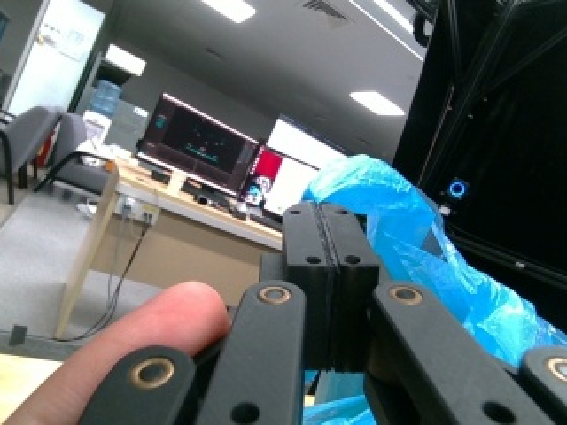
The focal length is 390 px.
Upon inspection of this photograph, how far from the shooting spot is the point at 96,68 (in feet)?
15.40

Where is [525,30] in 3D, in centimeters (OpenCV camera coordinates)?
(95.3, -71.6, 150.8)

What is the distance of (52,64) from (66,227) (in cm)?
250.2

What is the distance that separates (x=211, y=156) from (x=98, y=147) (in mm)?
2331

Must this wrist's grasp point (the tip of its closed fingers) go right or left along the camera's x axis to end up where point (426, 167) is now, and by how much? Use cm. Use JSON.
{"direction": "right", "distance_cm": 59.7}

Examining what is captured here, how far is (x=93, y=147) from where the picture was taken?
12.277ft

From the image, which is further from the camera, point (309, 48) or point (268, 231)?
point (309, 48)

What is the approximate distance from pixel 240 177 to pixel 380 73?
3.31 metres

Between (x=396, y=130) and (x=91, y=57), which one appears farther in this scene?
(x=396, y=130)

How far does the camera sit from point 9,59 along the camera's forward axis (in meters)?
5.39

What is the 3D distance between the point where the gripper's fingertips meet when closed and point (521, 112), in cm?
165.6

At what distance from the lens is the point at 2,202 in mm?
2833

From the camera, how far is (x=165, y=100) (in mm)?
1930

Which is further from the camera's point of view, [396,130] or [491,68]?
[396,130]

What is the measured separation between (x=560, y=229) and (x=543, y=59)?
2.177 feet

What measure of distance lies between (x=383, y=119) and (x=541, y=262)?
496.3 centimetres

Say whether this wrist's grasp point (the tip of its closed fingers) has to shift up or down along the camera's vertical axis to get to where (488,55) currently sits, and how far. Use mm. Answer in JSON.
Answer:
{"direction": "up", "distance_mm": 644}

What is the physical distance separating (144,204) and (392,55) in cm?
375.0

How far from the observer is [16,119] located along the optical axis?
2857 mm

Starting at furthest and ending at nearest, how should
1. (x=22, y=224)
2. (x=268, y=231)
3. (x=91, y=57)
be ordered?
(x=91, y=57), (x=22, y=224), (x=268, y=231)

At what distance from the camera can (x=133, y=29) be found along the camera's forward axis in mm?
5275

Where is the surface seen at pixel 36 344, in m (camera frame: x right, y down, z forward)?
(-0.993, 0.530, 1.526)

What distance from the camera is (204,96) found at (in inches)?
238.07

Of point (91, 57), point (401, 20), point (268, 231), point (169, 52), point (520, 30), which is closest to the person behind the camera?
point (520, 30)

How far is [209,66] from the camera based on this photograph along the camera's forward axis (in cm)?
572.9

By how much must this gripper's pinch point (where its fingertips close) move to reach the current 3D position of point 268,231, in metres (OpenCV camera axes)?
(-0.085, 0.086, 1.828)

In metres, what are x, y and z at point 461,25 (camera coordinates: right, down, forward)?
(0.727, -0.764, 1.563)
